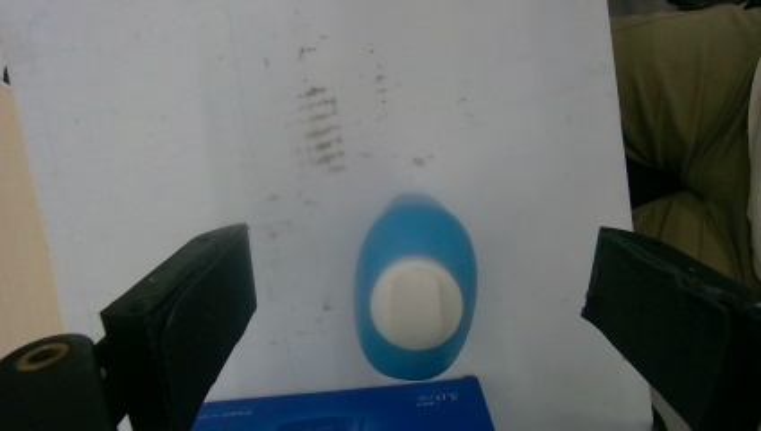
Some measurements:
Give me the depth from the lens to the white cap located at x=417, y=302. 133 mm from the camera.
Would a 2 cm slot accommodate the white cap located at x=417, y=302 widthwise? No.
